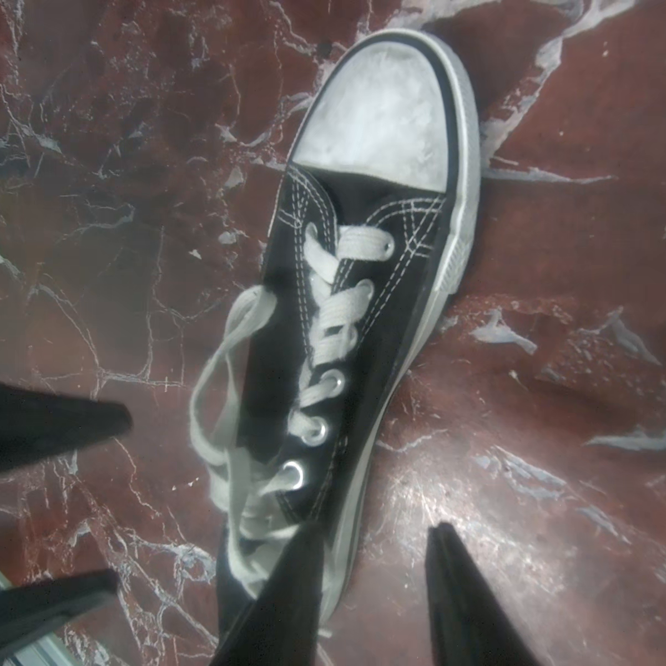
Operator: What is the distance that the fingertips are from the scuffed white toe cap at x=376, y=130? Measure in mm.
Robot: 122
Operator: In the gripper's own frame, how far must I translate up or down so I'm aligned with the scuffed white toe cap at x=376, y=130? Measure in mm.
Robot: 87 up
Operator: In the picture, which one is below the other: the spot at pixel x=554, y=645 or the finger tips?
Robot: the spot at pixel x=554, y=645
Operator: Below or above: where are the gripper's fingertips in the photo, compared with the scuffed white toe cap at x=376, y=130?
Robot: below
